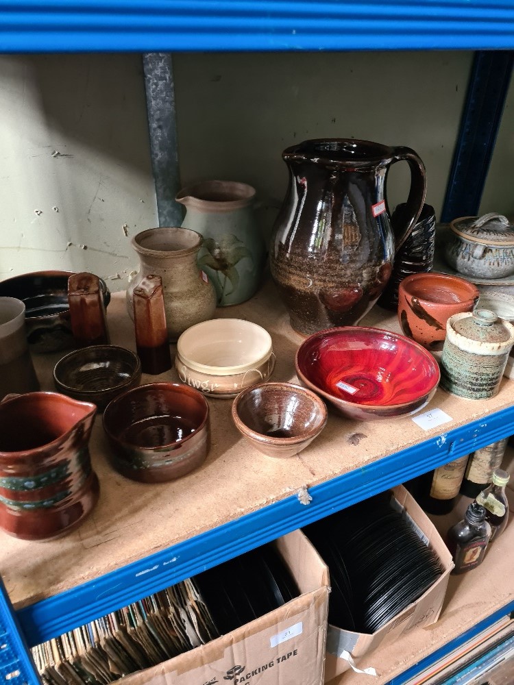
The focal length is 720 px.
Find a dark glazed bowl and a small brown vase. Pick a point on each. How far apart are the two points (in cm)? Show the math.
Dark glazed bowl: pixel (367, 371), depth ≈ 103.3 cm
Small brown vase: pixel (175, 277), depth ≈ 101.1 cm
Difference across the image ≈ 30.4 cm
Depth difference = 103.3 - 101.1 = 2.2 cm
Total distance = √(difference across the image² + depth difference²) = √(30.4² + 2.2²) = 30.5 cm
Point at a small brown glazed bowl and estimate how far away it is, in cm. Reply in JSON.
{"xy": [157, 431], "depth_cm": 93.1}
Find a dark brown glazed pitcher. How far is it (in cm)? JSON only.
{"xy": [338, 230], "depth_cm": 98.0}
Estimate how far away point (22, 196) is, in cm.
109.3
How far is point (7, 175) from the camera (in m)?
1.070
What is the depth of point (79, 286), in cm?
95.8
